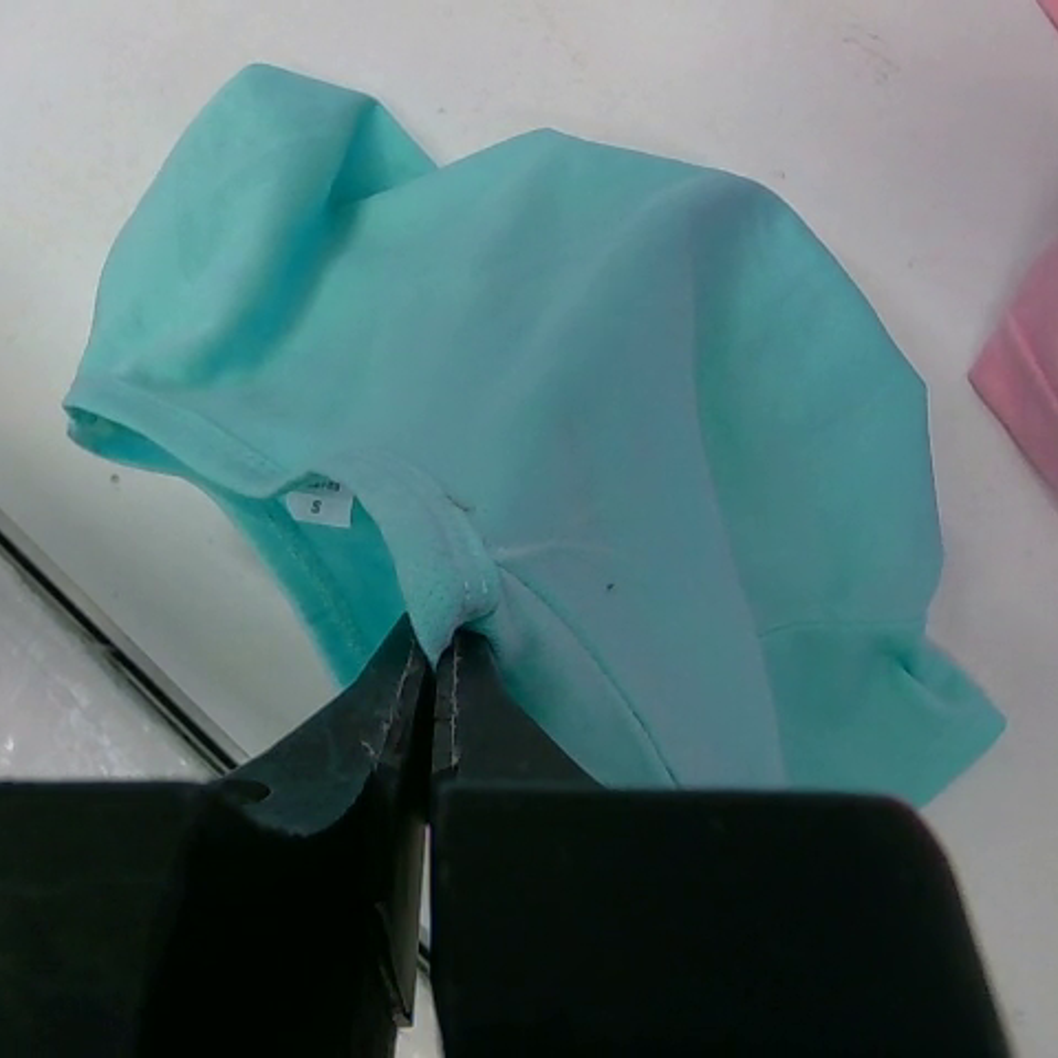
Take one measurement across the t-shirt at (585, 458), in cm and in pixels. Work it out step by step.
Real span ≈ 30.1 cm
Opposite edges: (89, 339), (939, 544)
Span in the image = √((939 - 89)² + (544 - 339)²) = 874 px
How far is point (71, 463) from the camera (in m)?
0.383
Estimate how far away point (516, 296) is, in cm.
27.5
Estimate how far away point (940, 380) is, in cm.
32.7
